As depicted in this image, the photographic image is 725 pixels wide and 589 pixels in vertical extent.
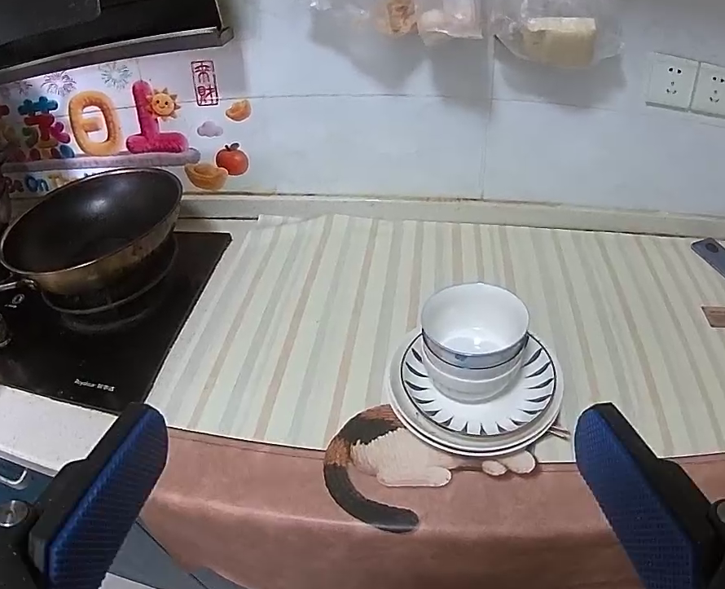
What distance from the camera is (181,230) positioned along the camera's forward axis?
0.880m

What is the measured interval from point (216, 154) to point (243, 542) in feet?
2.087

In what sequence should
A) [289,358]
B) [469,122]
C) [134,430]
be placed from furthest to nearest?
[469,122], [289,358], [134,430]

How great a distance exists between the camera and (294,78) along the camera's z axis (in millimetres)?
733

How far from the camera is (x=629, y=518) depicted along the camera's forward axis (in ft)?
0.278

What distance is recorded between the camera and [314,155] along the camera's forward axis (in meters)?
0.823

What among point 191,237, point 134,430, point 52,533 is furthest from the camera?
point 191,237

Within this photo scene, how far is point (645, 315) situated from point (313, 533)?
0.554 meters

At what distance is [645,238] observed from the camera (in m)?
0.816

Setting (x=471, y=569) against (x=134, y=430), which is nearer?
(x=134, y=430)

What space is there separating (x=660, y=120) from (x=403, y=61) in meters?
0.442

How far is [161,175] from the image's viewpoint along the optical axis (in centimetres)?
73.9

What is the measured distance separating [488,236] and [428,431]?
426mm

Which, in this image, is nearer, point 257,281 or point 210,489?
point 210,489

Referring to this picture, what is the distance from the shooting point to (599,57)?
1.921 ft

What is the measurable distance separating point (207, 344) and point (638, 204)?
76.4cm

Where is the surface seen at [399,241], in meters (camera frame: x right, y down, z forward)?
(0.062, -0.088, 0.827)

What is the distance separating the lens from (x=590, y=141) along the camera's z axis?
74.2 cm

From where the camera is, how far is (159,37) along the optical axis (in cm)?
60.7

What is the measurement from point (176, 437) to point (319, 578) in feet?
0.783

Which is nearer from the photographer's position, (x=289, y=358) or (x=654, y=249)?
(x=289, y=358)

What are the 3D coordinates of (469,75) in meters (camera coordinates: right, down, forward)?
(0.164, -0.332, 0.700)

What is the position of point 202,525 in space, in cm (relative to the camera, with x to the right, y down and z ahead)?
(-17.8, 26.1, 49.9)
